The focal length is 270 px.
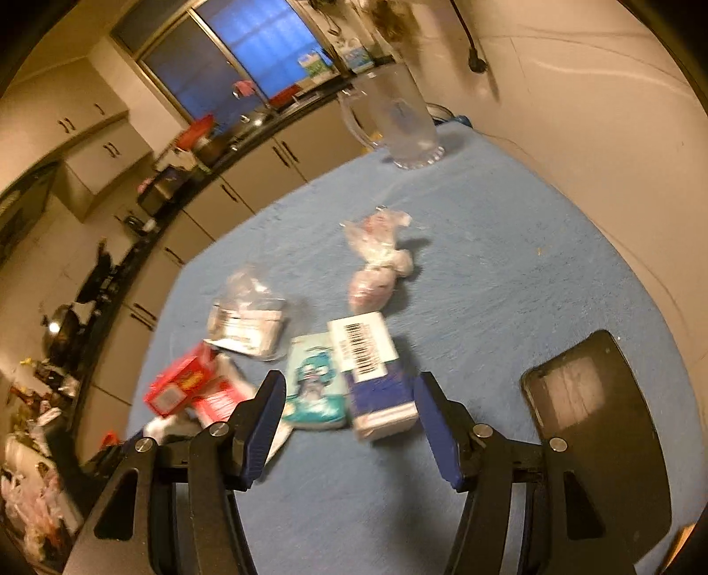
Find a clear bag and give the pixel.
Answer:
(248, 319)

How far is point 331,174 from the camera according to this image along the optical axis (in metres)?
0.468

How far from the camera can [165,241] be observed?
119.4cm

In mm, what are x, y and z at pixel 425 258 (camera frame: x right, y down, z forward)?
(72, -43, 243)

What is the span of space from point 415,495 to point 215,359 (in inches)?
8.79

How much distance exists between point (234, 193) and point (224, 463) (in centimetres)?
158.3

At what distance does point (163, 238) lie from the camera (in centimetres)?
118.1

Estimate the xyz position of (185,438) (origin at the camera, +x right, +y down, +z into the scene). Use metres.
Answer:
(-0.168, 0.137, 0.217)

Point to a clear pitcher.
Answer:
(398, 124)

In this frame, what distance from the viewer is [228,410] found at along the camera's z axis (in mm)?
205

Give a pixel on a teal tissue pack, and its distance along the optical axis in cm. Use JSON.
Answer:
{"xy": [314, 385], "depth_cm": 19.5}

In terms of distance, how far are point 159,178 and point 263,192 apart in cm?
68.2

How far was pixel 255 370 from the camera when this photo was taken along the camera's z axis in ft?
0.865

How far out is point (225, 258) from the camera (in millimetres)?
478

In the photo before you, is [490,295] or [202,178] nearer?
[490,295]

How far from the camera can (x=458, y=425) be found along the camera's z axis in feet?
0.237

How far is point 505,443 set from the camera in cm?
6.2

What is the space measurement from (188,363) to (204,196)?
1478 mm

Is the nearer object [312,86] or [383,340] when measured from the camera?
[383,340]

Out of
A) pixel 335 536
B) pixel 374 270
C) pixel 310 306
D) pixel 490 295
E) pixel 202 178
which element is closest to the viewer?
pixel 335 536

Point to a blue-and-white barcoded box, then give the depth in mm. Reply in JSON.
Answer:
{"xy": [376, 376], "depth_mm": 157}
